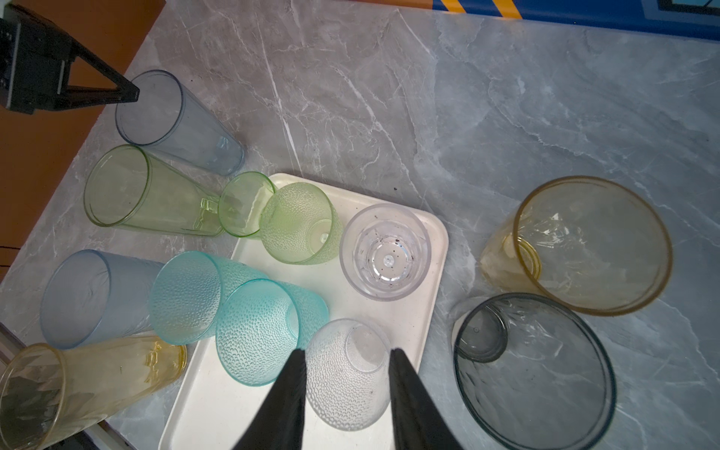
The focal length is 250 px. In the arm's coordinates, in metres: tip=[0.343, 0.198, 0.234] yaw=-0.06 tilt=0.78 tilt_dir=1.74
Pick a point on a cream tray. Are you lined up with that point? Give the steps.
Cream tray: pixel (218, 398)
Going straight down, the gripper lands at: (390, 317)
Gap right in the image ≈ -0.222 m
Gap up in the image ≈ -0.092 m
Image right, in the arm's axes = (cos(yaw), sin(yaw)) = (cos(-0.06), sin(-0.06)) = (0.998, -0.060)
Image up, in the arm's axes = (-sin(yaw), cos(yaw)) = (0.060, 0.998)
Move = gap right × image right + gap up × image up = -0.222 × (0.998, -0.060) + (-0.092) × (0.060, 0.998) = (-0.227, -0.078) m
Goal = tip + move = (0.343, 0.198) + (-0.227, -0.078) = (0.116, 0.120) m
Length of the move = √((-0.227)² + (-0.078)²) = 0.240 m
Lined up (within 0.02 m)? 0.240 ≥ 0.02, so no
